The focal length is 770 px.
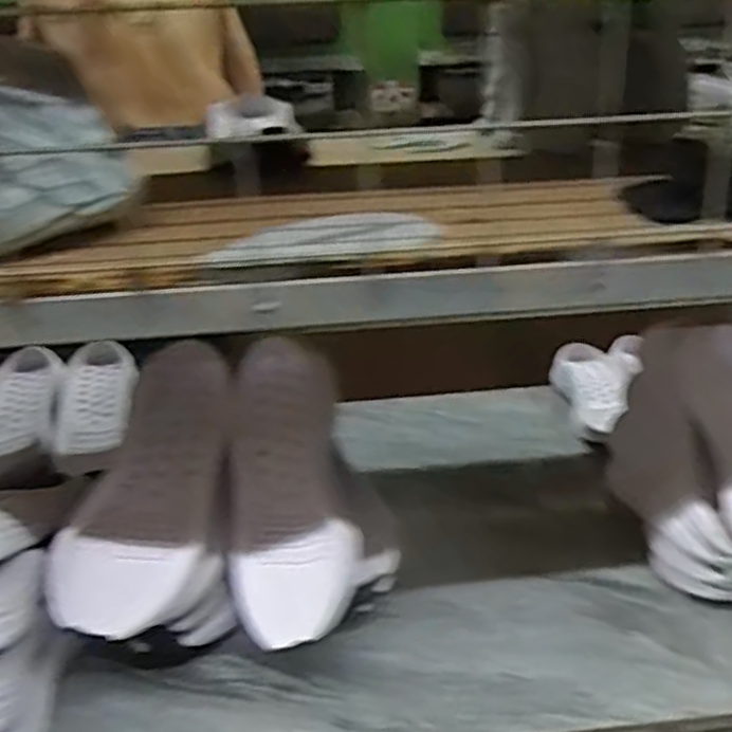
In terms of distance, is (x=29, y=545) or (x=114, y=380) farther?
(x=114, y=380)

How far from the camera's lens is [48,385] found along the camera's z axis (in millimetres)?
1154

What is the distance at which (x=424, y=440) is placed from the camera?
3.559ft

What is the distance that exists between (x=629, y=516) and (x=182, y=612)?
60.3 centimetres

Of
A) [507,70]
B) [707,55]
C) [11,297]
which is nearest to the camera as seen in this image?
[11,297]

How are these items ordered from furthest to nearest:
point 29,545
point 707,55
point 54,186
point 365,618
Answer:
point 707,55, point 365,618, point 29,545, point 54,186

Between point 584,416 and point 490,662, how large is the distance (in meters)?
0.494

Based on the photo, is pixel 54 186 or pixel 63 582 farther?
pixel 63 582

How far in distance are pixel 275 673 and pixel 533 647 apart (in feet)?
0.769

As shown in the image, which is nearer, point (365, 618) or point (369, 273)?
point (369, 273)

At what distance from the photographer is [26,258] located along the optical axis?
1.618 ft

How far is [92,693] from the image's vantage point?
68.3 centimetres

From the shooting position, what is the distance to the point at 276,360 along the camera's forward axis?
76.3 centimetres

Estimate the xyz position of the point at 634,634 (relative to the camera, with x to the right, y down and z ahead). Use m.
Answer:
(0.248, 0.248, 0.717)

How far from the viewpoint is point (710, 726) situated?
63.3 cm

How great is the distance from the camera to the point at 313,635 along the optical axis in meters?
0.608

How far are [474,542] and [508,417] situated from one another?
19.8 centimetres

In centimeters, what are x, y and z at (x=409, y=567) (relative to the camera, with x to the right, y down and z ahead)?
(6.1, 27.8, 106.8)

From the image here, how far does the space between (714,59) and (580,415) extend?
1.689 m

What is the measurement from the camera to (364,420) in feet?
3.696

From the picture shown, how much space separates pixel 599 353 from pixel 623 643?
0.608 metres

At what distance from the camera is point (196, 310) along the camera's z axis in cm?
45.3

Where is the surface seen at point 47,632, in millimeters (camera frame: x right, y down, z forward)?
(-280, 234, 681)
